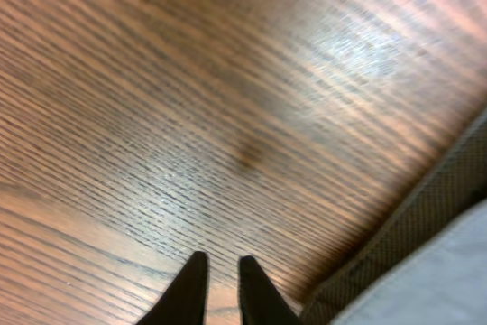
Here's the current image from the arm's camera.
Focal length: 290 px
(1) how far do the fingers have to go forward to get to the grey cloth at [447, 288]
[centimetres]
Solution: ~2.6 centimetres
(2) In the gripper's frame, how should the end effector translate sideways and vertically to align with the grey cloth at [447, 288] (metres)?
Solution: right 0.106 metres, then down 0.041 metres
